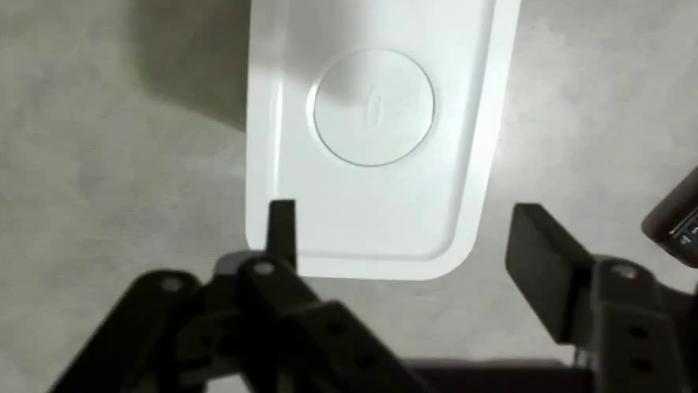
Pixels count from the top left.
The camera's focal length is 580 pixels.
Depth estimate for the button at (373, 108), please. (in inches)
9.3 inches.
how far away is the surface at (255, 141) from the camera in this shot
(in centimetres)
Estimated at 23.7 centimetres.
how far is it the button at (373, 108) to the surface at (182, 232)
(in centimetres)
Close to 24.6 centimetres.
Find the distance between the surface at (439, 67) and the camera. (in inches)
I'd say 9.2 inches.
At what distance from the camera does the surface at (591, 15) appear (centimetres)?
It's about 39.6 centimetres away.
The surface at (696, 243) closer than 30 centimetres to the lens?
No
